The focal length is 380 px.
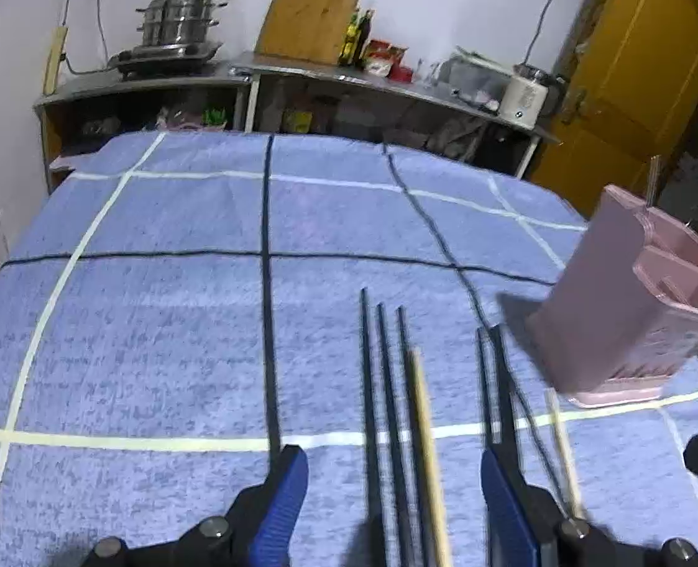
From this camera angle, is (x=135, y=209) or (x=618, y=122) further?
(x=618, y=122)

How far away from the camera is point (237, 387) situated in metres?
0.197

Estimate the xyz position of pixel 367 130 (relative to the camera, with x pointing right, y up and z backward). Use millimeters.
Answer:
(62, 639, -1494)

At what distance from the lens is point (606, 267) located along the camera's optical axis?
218 millimetres

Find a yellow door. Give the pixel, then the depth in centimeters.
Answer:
(634, 71), 111.1 centimeters

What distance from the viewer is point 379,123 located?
148.8cm

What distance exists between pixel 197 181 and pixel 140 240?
0.115 m

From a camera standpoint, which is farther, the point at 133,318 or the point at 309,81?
the point at 309,81

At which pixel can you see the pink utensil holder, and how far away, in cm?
(628,313), 19.6 cm

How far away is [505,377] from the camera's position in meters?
0.241

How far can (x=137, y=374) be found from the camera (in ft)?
0.618

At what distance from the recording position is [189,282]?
253 millimetres

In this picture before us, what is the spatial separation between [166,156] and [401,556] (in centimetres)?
46.5

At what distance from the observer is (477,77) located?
130.3 cm

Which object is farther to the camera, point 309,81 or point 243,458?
point 309,81

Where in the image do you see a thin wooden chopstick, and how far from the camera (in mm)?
[563,449], 198 mm

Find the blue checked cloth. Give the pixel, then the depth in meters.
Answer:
[150,331], 0.213 meters

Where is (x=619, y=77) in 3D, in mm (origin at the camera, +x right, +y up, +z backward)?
(1071, 950, -1141)

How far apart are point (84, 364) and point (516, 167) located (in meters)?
1.516

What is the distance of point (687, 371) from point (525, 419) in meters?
0.288

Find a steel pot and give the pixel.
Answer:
(178, 21)

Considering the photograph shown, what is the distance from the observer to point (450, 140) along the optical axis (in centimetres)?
153.4
